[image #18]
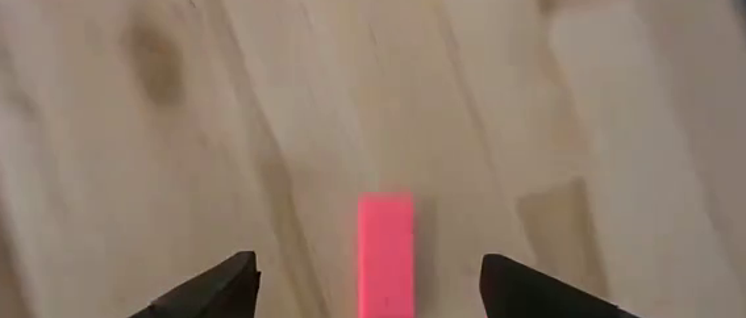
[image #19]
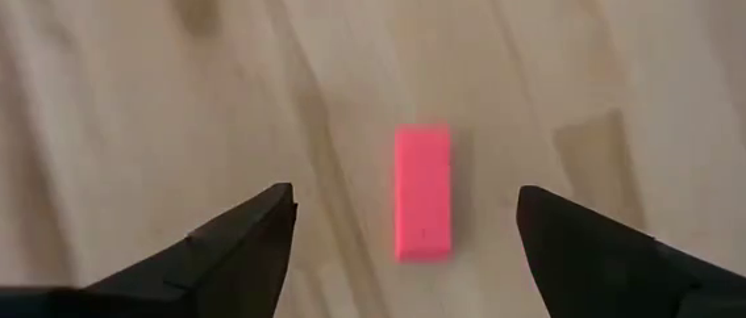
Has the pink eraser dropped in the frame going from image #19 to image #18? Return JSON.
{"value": "yes"}
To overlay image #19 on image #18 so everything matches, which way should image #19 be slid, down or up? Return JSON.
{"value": "down"}
